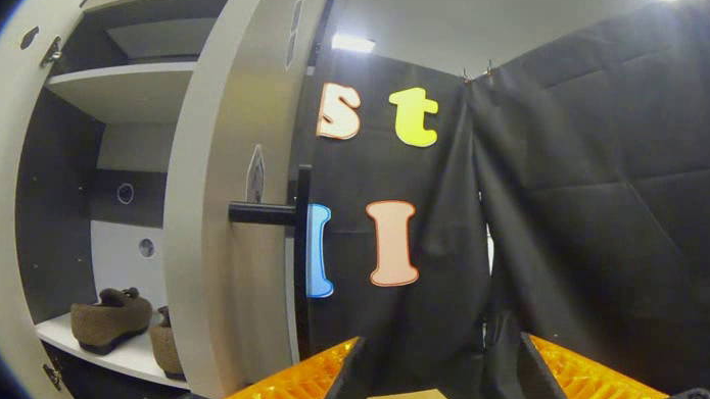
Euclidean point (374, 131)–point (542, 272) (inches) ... 31.2
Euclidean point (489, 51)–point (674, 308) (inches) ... 54.4
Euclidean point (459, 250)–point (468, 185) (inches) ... 11.1
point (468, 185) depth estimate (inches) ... 45.8
